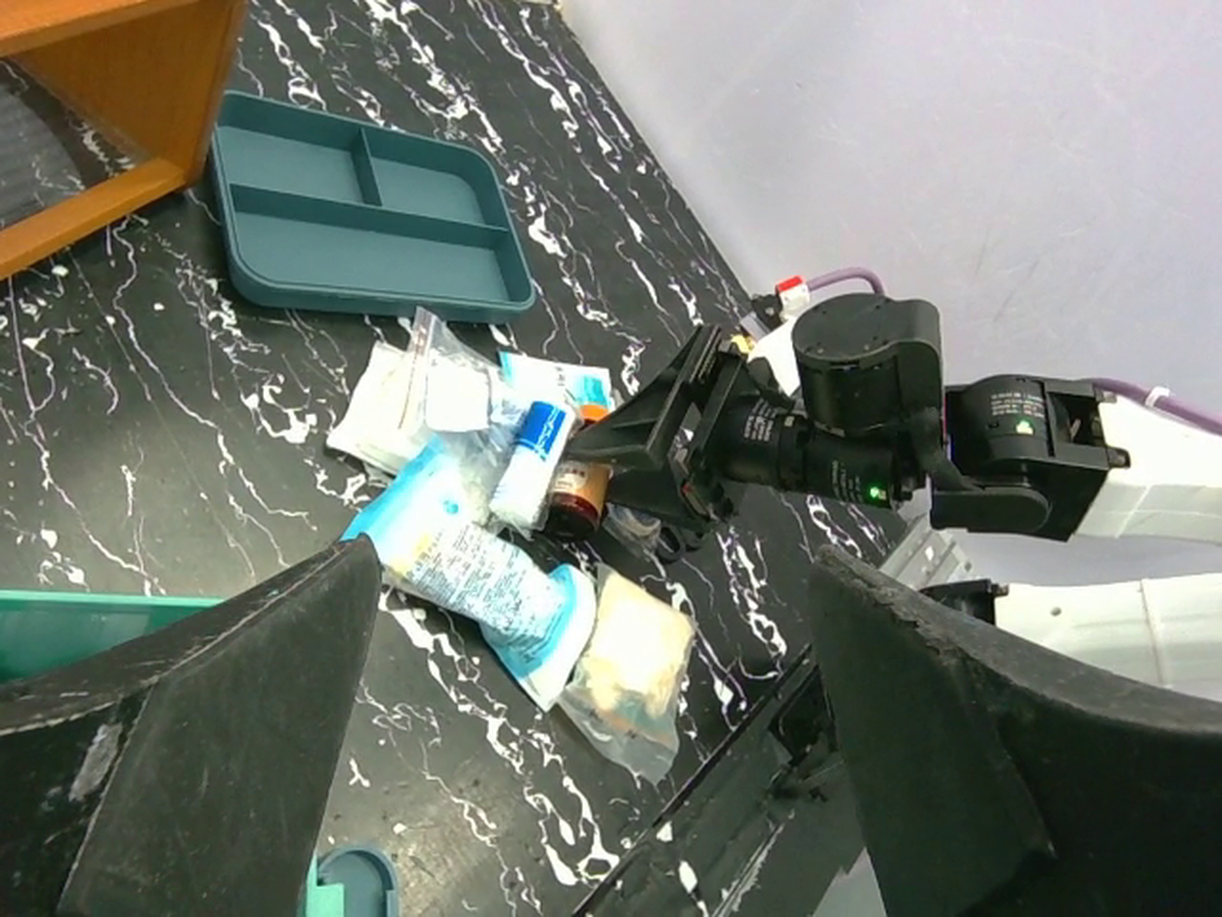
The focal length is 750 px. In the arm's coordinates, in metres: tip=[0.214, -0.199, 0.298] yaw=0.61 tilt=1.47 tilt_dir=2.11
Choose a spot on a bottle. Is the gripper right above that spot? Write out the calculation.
Bottle: pixel (579, 488)
Spot straight below the gripper: (238, 772)
Gap right in the image ~ 0.154 m
Gap up in the image ~ 0.185 m
Image right, in the arm's axes = (cos(yaw), sin(yaw)) = (cos(0.61), sin(0.61)) = (0.820, 0.573)
Image up, in the arm's axes = (-sin(yaw), cos(yaw)) = (-0.573, 0.820)
Move = gap right * image right + gap up * image up = 0.154 * (0.820, 0.573) + 0.185 * (-0.573, 0.820) = (0.020, 0.240) m
Goal = tip + move = (0.214, -0.199) + (0.020, 0.240) = (0.234, 0.041) m
Length of the move = sqrt(0.020**2 + 0.240**2) = 0.241 m
Lined up (within 0.02 m)? 0.241 >= 0.02, so no
